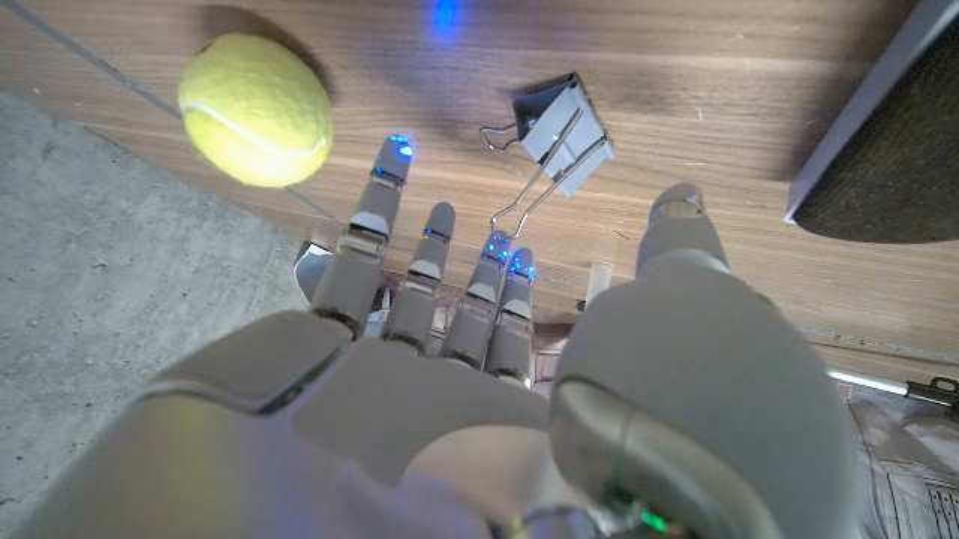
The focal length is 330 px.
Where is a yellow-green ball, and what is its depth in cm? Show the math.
Pixel: (256, 110)
Endpoints: (208, 160), (305, 64)
Size in the image = √((305 − 208)² + (160 − 64)²) = 136 px
Physical size ≈ 6.3 cm
Distance = focal length × physical size ÷ size in the image = 330 × 6.3 ÷ 136 = 15.3 cm
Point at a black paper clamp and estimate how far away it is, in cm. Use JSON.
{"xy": [564, 126], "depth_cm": 15.8}
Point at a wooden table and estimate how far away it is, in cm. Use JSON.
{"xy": [719, 75], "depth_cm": 12.6}
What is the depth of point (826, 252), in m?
0.225
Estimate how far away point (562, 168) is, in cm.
17.4
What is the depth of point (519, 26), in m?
0.128
